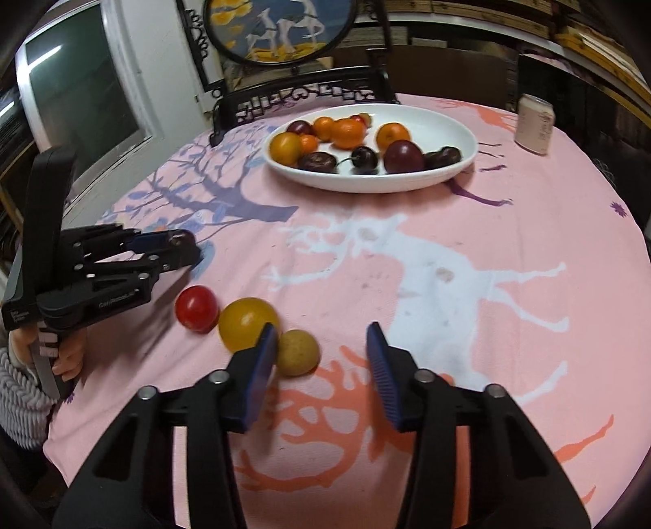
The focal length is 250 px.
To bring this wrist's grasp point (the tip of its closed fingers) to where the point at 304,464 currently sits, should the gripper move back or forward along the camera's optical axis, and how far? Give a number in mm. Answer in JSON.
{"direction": "back", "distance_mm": 35}

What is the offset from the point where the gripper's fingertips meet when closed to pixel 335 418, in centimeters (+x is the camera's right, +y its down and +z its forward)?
(0.6, 4.1, -1.8)

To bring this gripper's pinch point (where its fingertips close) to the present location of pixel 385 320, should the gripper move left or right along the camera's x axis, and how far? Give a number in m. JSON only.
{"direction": "right", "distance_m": 0.037}

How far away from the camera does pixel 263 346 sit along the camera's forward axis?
0.10 m

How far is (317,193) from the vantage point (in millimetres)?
240

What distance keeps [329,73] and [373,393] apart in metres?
0.53

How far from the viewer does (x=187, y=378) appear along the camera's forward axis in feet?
0.44

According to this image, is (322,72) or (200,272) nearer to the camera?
(200,272)

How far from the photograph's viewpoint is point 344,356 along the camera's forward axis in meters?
0.13

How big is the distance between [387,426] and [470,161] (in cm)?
22.2

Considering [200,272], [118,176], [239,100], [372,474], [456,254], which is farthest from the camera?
[118,176]

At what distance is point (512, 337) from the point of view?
0.12 metres

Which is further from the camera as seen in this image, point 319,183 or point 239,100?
point 239,100

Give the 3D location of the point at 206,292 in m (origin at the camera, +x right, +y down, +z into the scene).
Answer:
(-0.078, 0.018, 0.155)

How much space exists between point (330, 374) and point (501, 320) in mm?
110

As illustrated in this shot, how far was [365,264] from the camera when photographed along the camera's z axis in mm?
173

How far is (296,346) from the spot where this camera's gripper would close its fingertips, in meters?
0.02

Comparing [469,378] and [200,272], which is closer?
[469,378]

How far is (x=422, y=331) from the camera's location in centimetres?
13.4

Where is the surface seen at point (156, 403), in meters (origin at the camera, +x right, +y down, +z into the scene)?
(-0.053, 0.044, 0.058)

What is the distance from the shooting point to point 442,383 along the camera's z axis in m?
0.07

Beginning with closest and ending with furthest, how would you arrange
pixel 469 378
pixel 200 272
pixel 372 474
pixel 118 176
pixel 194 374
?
pixel 372 474 < pixel 469 378 < pixel 194 374 < pixel 200 272 < pixel 118 176

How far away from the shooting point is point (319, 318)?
152mm

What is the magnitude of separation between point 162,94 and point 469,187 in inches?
57.23

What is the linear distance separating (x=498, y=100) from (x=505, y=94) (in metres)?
0.05

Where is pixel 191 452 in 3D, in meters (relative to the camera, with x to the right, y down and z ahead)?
(-0.033, 0.047, 0.044)

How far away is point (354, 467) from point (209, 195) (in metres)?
0.31
